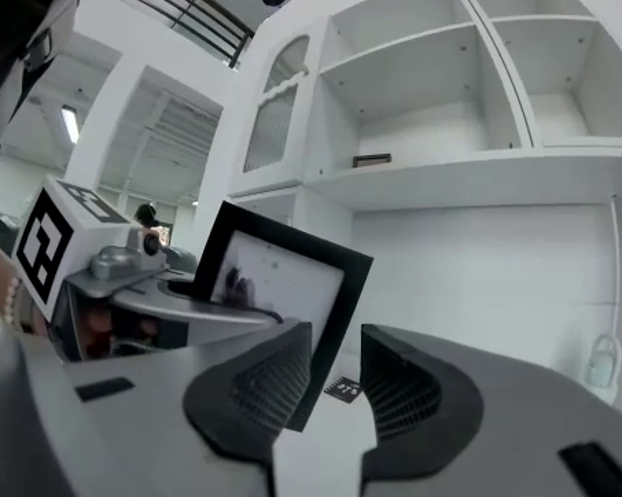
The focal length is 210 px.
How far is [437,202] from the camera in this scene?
1.366ft

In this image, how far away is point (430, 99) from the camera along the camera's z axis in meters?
0.43

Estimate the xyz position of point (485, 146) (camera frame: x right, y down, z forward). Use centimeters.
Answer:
(43.0, -24.9, 37.1)

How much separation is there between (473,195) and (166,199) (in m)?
6.90

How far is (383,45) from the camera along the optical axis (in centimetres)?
31.5

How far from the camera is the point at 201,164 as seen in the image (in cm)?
309.5

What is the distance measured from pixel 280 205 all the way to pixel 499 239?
55.1 cm

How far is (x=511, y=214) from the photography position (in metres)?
0.35

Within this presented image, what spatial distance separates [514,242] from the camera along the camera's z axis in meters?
0.34

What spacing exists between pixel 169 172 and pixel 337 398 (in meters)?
4.56

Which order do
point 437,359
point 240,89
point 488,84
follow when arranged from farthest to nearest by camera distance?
point 240,89 → point 488,84 → point 437,359

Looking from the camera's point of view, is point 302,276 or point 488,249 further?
point 488,249

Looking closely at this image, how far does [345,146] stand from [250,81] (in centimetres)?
142.3

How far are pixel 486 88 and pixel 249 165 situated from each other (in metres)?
0.62

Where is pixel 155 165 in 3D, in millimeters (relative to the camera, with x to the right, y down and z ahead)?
(-2908, -1450, 3231)

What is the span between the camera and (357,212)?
0.62m

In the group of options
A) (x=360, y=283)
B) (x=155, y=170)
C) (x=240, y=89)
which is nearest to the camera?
(x=360, y=283)

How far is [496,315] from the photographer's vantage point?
1.180 feet

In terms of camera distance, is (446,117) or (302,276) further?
(446,117)

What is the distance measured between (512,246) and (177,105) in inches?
106.89

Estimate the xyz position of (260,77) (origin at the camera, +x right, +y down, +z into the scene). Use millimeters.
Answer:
(-205, -620, 614)

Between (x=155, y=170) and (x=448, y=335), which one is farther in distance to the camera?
(x=155, y=170)

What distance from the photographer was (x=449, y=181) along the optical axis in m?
0.30
